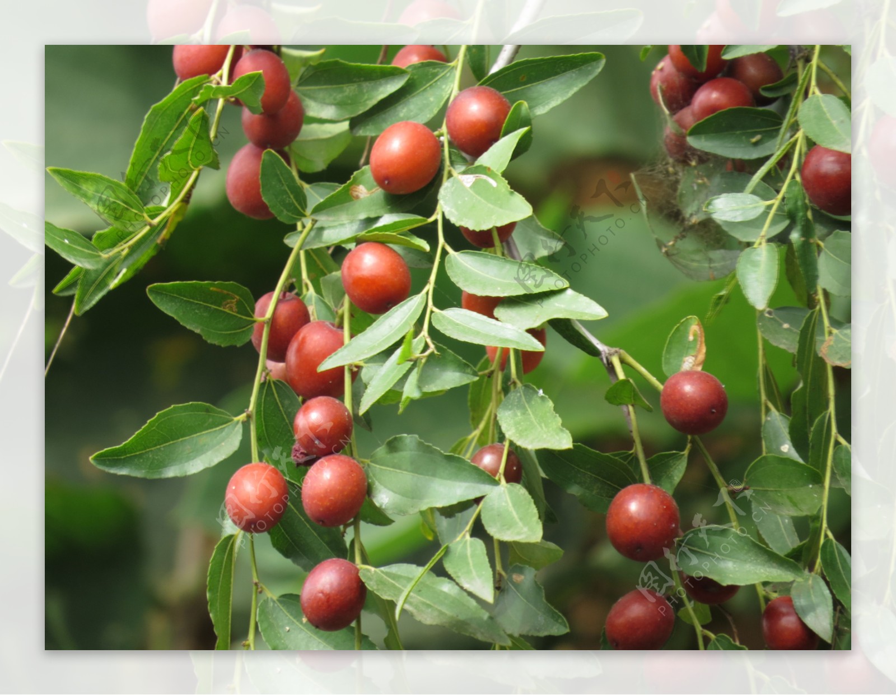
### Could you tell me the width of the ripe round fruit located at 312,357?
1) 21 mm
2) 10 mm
1)

